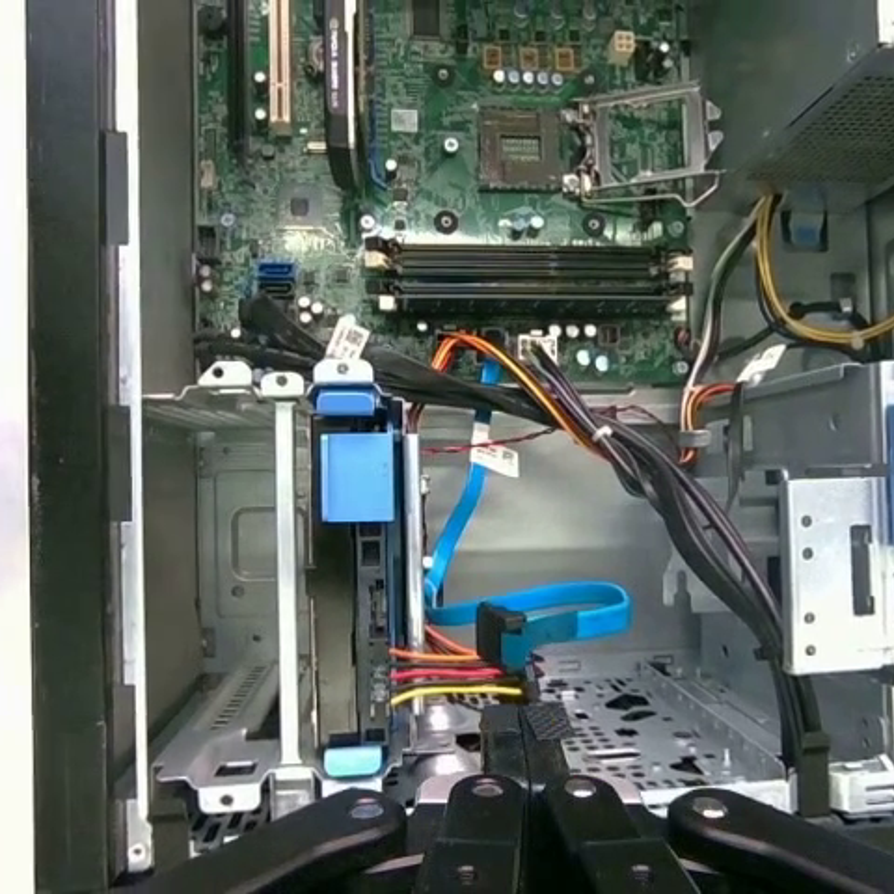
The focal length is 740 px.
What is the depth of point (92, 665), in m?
0.194
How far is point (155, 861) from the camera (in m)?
0.200
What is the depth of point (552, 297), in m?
0.340
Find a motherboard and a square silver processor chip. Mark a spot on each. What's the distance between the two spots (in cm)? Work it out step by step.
Motherboard: at (425, 168), depth ≈ 36.7 cm
Square silver processor chip: at (405, 120), depth ≈ 36.7 cm
Gap across the image ≈ 2.6 cm
Depth gap = 36.7 − 36.7 = 0.0 cm
Distance = √(gap across the image² + depth gap²) = √(2.6² + 0.0²) = 2.6 cm
